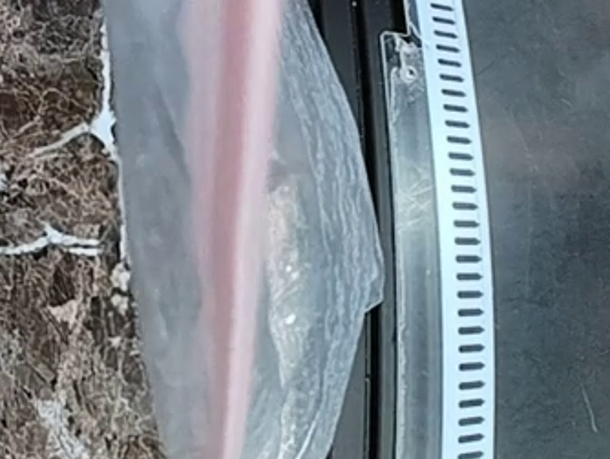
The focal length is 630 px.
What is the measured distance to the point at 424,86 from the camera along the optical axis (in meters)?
0.395

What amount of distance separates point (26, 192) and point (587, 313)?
14.39 inches

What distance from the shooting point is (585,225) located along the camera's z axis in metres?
0.420

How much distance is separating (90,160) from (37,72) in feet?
0.201

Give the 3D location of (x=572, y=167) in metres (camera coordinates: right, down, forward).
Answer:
(0.195, -0.041, 0.426)

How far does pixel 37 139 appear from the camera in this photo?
315 mm

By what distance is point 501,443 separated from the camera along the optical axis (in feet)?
1.205

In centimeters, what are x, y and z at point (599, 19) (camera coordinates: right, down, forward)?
(25.6, -16.9, 47.3)

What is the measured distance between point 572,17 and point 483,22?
9.8 cm

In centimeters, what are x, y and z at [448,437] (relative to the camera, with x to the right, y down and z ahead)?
(8.7, 12.3, 35.4)

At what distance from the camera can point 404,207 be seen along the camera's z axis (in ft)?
1.223

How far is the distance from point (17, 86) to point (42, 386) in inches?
6.51

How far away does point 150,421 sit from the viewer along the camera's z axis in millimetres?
308

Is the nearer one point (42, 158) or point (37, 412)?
point (37, 412)

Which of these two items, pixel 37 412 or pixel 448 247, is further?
pixel 448 247

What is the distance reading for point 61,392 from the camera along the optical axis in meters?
0.295

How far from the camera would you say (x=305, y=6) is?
38.2 centimetres

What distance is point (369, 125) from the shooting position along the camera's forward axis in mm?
378

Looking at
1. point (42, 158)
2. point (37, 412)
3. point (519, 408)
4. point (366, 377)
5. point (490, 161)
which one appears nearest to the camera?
point (37, 412)

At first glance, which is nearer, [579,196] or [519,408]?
[519,408]

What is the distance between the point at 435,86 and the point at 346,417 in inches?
8.39

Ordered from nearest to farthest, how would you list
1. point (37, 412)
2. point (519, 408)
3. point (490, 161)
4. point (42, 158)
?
point (37, 412)
point (42, 158)
point (519, 408)
point (490, 161)

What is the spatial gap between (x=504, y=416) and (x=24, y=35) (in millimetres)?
370
